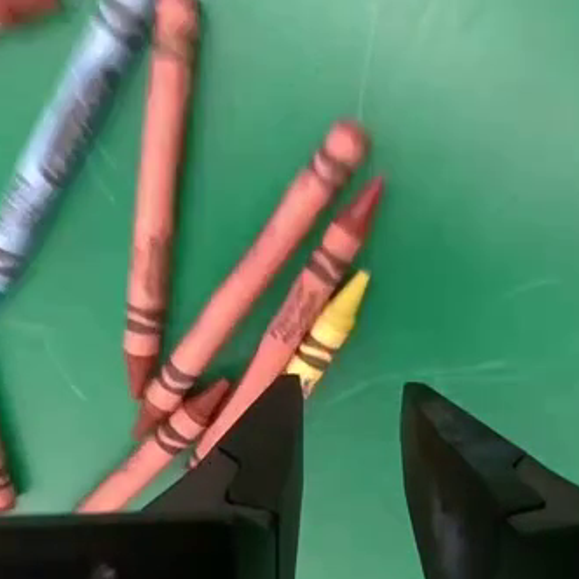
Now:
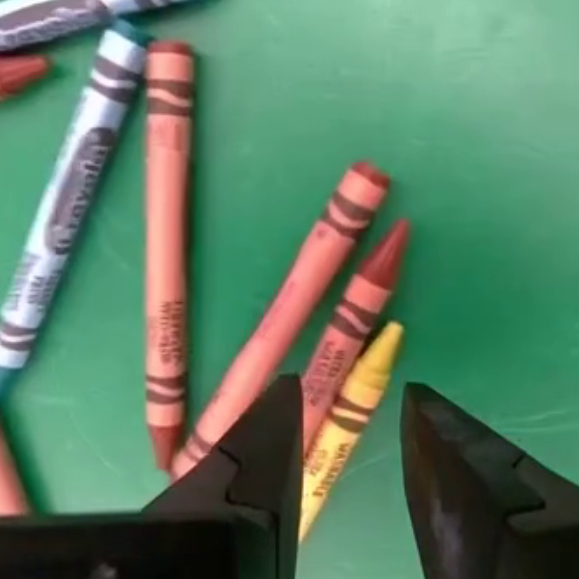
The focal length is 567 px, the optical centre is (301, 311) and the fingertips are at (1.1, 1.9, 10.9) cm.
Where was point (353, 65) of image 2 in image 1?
[341, 35]
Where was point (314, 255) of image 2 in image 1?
[296, 203]
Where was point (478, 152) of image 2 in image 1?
[448, 123]
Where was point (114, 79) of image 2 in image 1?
[121, 20]
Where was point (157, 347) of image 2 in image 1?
[141, 278]
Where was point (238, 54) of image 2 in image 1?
[239, 10]
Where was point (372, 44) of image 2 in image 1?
[361, 15]
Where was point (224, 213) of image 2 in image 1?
[213, 159]
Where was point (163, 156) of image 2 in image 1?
[163, 98]
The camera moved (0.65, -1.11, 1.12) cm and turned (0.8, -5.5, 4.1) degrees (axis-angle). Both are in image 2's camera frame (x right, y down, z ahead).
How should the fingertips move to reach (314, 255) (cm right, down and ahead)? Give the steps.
Same point in image 1: (296, 203)
Lens distortion: small
With the camera's turn undone = (296, 203) rotated by (-0.8, 5.5, -4.1) degrees = (343, 210)
Parallax in y = 210 − 255 = -45 px
Pixels from centre = 210 − 311 = -101 px
Depth = (focal length × move down − pixels from centre × move ahead) ÷ parallax = (567 × (-1.11) − (-101) × 1.12) ÷ (-45) = (-629.37 − (-113.12)) ÷ (-45) = -516.25 ÷ (-45) = 11.5 cm
Right of the camera = (x − centre x) × depth ÷ focal length = (314 − 301) × 11.5 ÷ 567 = 0.3 cm
Down from the camera = (y − centre y) × depth ÷ focal length = (255 − 311) × 11.5 ÷ 567 = -1.1 cm
Offset = (right, down, depth) − fingertips = (0.3, -1.1, 11.5) − (1.1, 1.9, 10.9) = (-0.8, -3.0, 0.6) cm
Between the fingers? no
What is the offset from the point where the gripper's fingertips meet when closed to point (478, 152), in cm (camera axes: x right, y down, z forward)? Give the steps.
Same point in image 1: (448, 123)
Lens distortion: small
With the camera's turn undone = (448, 123) rotated by (-0.8, 5.5, -4.1) degrees = (493, 114)
Parallax in y = 114 − 152 = -38 px
Pixels from centre = 114 − 311 = -197 px
Depth = (focal length × move down − pixels from centre × move ahead) ÷ parallax = (567 × (-1.11) − (-197) × 1.12) ÷ (-38) = (-629.37 − (-220.64)) ÷ (-38) = -408.73 ÷ (-38) = 10.8 cm
Right of the camera = (x − centre x) × depth ÷ focal length = (478 − 301) × 10.8 ÷ 567 = 3.4 cm
Down from the camera = (y − centre y) × depth ÷ focal length = (152 − 311) × 10.8 ÷ 567 = -3.0 cm
Offset = (right, down, depth) − fingertips = (3.4, -3.0, 10.8) − (1.1, 1.9, 10.9) = (2.3, -4.9, -0.1) cm
Between the fingers? no
